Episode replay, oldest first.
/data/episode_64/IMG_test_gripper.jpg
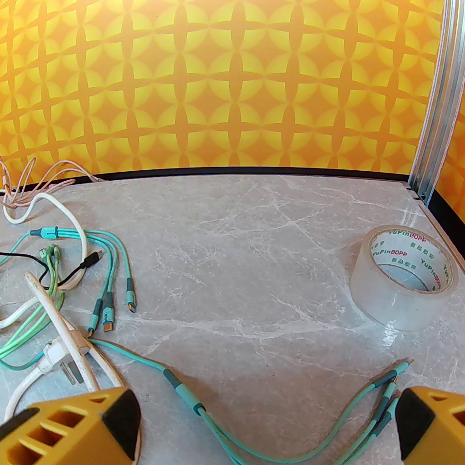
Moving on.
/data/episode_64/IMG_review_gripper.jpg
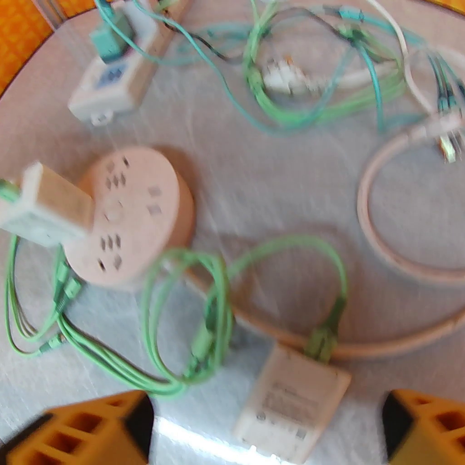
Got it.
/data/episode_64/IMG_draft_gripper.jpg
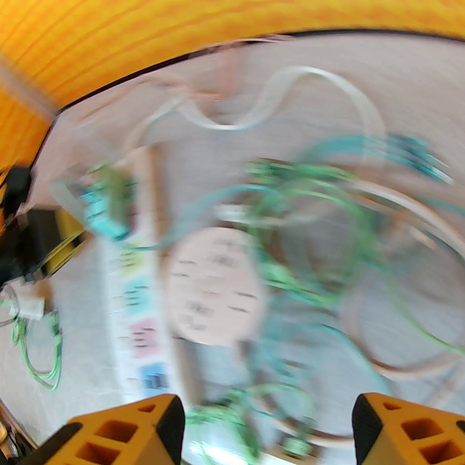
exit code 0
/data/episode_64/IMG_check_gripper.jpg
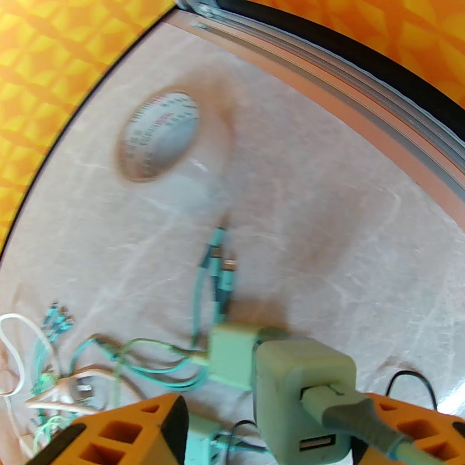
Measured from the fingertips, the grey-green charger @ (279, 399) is 7 mm away.
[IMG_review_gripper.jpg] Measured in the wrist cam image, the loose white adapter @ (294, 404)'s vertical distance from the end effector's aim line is 50 mm down.
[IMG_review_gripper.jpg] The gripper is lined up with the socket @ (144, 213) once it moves 73 mm left and 21 mm up.
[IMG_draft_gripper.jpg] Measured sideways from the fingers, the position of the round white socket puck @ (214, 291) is 38 mm left.
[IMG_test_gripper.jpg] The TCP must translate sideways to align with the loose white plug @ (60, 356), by 136 mm left.
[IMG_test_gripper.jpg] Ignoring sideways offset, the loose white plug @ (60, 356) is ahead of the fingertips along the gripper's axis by 52 mm.
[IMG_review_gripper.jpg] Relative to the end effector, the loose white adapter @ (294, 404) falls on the right.
